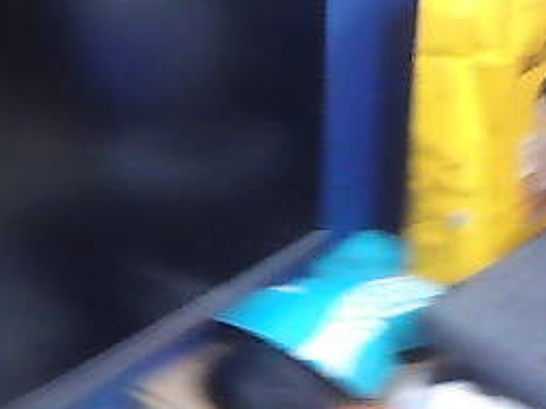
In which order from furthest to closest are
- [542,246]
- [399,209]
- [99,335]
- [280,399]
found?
[399,209]
[542,246]
[280,399]
[99,335]

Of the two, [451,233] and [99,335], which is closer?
[99,335]

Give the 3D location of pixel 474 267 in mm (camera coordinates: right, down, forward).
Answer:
(172, 54, 839)

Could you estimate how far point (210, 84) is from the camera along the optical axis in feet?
1.714

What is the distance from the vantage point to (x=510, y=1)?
77.1cm

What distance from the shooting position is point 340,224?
3.006ft

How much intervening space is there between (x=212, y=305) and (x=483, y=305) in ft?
0.798

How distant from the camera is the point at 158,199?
20.37 inches

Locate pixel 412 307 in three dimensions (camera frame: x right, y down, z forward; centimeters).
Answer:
(11.3, 8.4, 79.4)

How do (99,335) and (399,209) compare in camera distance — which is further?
(399,209)

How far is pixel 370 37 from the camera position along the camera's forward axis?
867 millimetres

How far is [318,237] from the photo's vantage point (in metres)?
0.662

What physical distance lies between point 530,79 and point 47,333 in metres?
0.496

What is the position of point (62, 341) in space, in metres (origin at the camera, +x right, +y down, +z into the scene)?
(-0.108, 0.071, 0.494)

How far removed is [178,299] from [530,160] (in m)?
0.406

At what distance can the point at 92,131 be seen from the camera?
0.464 metres

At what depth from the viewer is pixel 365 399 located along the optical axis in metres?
0.734

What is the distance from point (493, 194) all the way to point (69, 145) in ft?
1.533

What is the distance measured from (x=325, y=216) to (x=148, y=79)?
0.218 metres

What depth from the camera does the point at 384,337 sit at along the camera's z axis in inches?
30.10

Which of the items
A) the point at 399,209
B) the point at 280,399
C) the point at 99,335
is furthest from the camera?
the point at 399,209

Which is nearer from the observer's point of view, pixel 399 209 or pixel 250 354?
pixel 250 354

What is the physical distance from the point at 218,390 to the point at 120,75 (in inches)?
13.50
